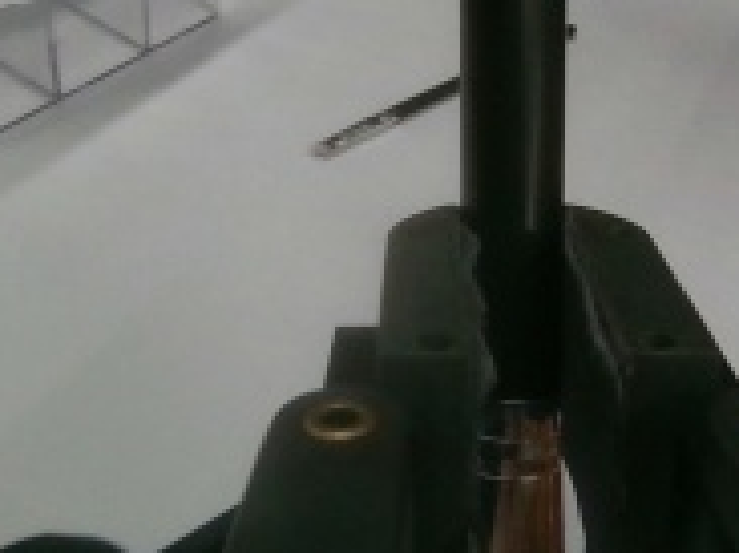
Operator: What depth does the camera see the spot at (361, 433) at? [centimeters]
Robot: 6.9 centimeters
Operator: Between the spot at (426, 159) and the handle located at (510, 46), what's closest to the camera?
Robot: the handle located at (510, 46)
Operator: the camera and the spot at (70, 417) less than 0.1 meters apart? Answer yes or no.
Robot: no
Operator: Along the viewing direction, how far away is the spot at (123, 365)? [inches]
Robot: 9.4 inches
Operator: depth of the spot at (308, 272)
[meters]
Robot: 0.268 meters
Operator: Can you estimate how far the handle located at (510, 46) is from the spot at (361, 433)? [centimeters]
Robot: 3.7 centimeters
